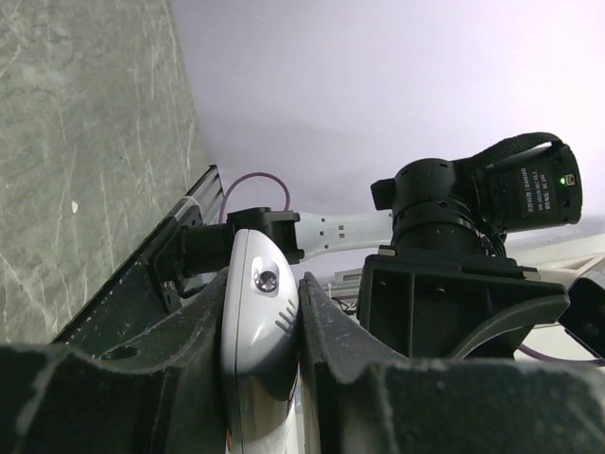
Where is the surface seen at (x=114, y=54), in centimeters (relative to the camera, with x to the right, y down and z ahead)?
(-20.1, -18.5, 42.8)

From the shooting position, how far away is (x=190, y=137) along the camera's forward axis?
2.159ft

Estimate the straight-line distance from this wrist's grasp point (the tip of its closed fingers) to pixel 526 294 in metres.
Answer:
0.14

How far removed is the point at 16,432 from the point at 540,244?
102.3cm

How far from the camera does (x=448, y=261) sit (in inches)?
8.79

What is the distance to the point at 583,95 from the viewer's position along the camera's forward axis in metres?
0.75

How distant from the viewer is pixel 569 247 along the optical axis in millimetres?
893

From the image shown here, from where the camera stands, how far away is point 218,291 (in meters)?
0.12

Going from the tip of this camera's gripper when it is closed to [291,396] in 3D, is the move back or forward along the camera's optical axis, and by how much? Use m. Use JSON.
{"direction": "back", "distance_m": 0.038}

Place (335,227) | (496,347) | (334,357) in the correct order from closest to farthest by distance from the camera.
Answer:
(334,357) → (496,347) → (335,227)

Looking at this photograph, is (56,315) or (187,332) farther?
(56,315)

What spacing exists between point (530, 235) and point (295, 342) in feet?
3.06

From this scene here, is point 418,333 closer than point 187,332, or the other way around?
point 187,332

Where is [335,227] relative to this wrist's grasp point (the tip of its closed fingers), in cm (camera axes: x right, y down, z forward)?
(5.3, -1.8, 38.1)

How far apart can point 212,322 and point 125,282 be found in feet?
1.06

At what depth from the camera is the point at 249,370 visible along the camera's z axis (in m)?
0.09

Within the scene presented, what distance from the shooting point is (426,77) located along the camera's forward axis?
0.72m

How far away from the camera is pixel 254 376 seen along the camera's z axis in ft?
0.31

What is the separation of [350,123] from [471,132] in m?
0.23

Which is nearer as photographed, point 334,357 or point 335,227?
point 334,357

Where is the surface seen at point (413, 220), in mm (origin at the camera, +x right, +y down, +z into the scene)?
(73, -4, 273)

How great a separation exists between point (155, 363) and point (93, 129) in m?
0.36

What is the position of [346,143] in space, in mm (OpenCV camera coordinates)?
(81, -155, 763)

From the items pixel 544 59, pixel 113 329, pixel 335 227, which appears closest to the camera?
pixel 113 329

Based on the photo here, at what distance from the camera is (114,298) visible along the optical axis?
36.1 centimetres

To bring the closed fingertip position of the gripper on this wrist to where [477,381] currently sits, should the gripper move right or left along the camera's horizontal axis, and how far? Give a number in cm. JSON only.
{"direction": "right", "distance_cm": 2.6}

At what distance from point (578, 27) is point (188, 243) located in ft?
2.39
